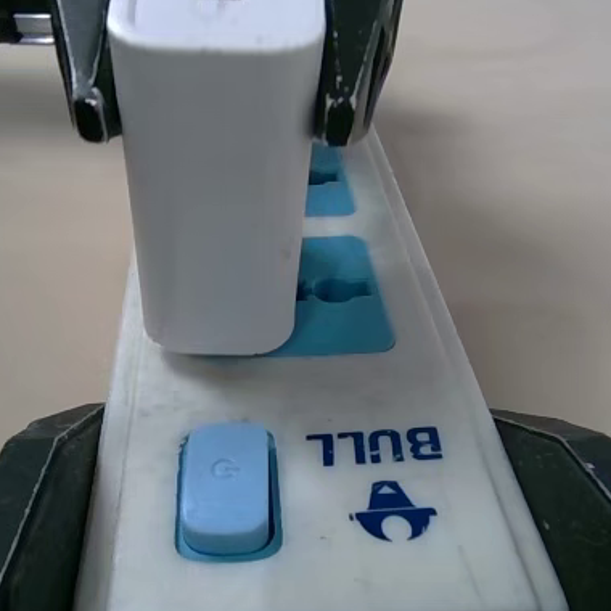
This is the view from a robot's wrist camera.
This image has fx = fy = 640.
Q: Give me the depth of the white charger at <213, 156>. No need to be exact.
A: 7 cm
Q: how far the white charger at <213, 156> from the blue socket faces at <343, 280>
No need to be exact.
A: 4 cm
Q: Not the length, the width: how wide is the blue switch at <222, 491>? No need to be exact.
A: 1 cm
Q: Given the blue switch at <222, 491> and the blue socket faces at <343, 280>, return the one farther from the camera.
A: the blue socket faces
